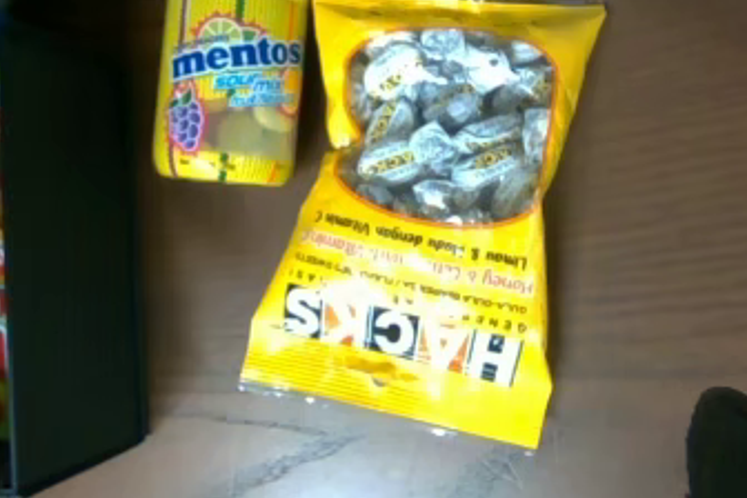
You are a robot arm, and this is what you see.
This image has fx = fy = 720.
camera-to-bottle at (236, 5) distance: 269 millimeters
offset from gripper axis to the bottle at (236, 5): 35 millimeters to the left and 20 millimeters up
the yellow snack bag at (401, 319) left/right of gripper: right
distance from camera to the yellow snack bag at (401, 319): 261 millimeters
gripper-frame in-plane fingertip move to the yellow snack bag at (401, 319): 26 millimeters to the right and 82 millimeters down
